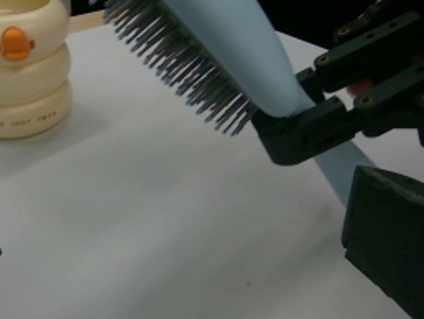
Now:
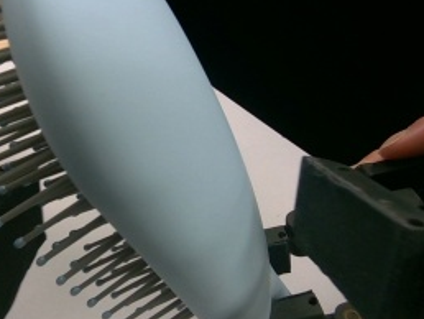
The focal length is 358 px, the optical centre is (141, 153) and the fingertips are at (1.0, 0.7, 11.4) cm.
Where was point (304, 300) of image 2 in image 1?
[330, 101]
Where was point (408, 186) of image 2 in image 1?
[408, 10]
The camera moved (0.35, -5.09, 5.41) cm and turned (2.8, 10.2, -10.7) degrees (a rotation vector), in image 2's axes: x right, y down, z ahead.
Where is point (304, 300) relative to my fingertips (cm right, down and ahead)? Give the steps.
Match in image 1: (330, 101)
Lens distortion: small
With the camera's turn undone = (330, 101) rotated by (-2.8, -10.2, 10.7) degrees = (259, 149)
Parallax in y = 149 - 300 = -151 px
Pixels from centre = 149 - 153 = -4 px
Depth = (focal length * move down - pixels from centre * move ahead) / parallax = (358 * (-5.09) - (-4) * 5.41) / (-151) = (-1822.22 - (-21.64)) / (-151) = -1800.58 / (-151) = 11.9 cm
Right of the camera = (x - centre x) * depth / focal length = (304 - 141) * 11.9 / 358 = 5.4 cm
Down from the camera = (y - centre y) * depth / focal length = (300 - 153) * 11.9 / 358 = 4.9 cm
Offset = (right, down, depth) - fingertips = (5.4, 4.9, 11.9) - (1.0, 0.7, 11.4) = (4.4, 4.2, 0.5) cm
Between the fingers? no
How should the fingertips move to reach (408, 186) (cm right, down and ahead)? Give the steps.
Match in image 1: (408, 10)
Lens distortion: small
With the camera's turn undone = (408, 10) rotated by (-2.8, -10.2, 10.7) degrees = (334, 84)
Parallax in y = 84 - 186 = -102 px
Pixels from centre = 84 - 153 = -69 px
Depth = (focal length * move down - pixels from centre * move ahead) / parallax = (358 * (-5.09) - (-69) * 5.41) / (-102) = (-1822.22 - (-373.29)) / (-102) = -1448.93 / (-102) = 14.2 cm
Right of the camera = (x - centre x) * depth / focal length = (408 - 141) * 14.2 / 358 = 10.6 cm
Down from the camera = (y - centre y) * depth / focal length = (186 - 153) * 14.2 / 358 = 1.3 cm
Offset = (right, down, depth) - fingertips = (10.6, 1.3, 14.2) - (1.0, 0.7, 11.4) = (9.6, 0.6, 2.8) cm
Between the fingers? no
